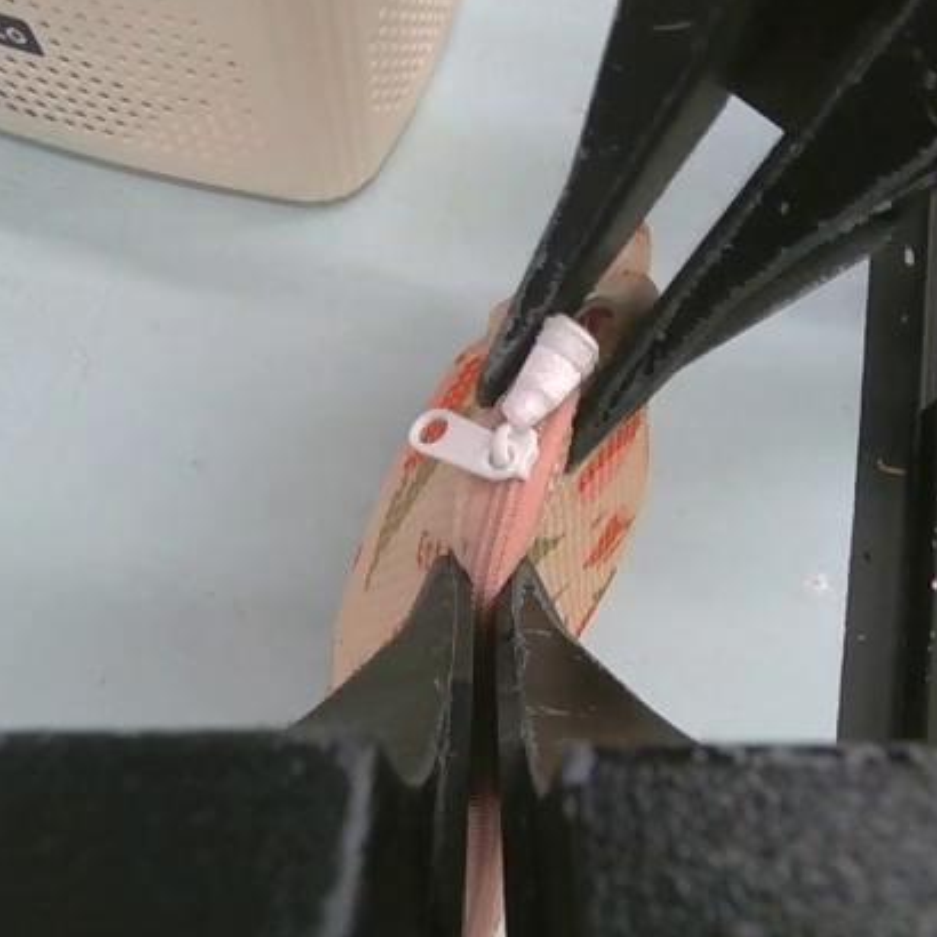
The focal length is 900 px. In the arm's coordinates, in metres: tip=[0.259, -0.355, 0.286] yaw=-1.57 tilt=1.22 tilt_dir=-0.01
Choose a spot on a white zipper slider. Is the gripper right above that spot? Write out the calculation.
White zipper slider: pixel (510, 453)
Where the gripper would land: (485, 577)
Gap right in the picture ≈ 0.003 m
Gap up in the picture ≈ 0.015 m
Picture right, in the arm's axes = (cos(yaw), sin(yaw)) = (cos(-1.57), sin(-1.57)) = (0.001, -1.000)
Picture up, in the arm's axes = (-sin(yaw), cos(yaw)) = (1.000, 0.001)
Move = gap right × picture right + gap up × picture up = 0.003 × (0.001, -1.000) + 0.015 × (1.000, 0.001) = (0.015, -0.003) m
Goal = tip + move = (0.259, -0.355) + (0.015, -0.003) = (0.274, -0.358) m
Distance to move = √(0.015² + (-0.003)²) = 0.015 m
Lined up (within 0.02 m)? 0.015 < 0.02, so yes
